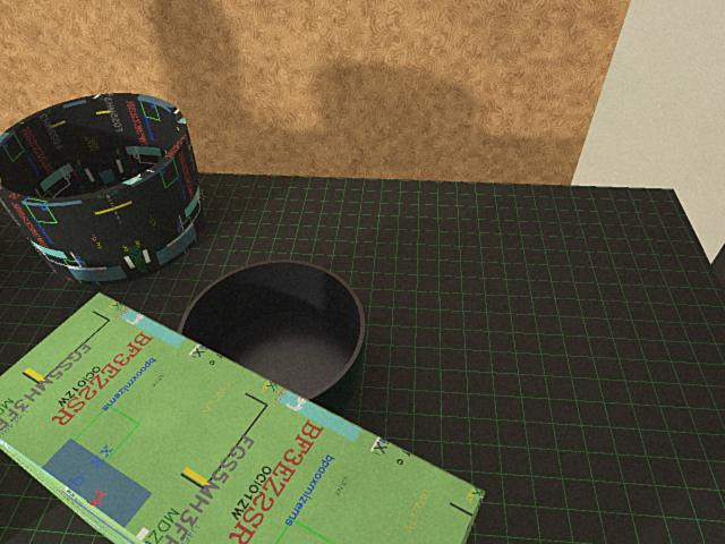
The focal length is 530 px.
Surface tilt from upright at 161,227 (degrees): 3
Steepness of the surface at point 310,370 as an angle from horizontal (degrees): 0
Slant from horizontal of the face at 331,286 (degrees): 88
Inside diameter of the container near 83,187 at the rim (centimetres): 11.0
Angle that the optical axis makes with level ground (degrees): 47
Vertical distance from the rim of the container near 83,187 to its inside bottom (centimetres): 6.5
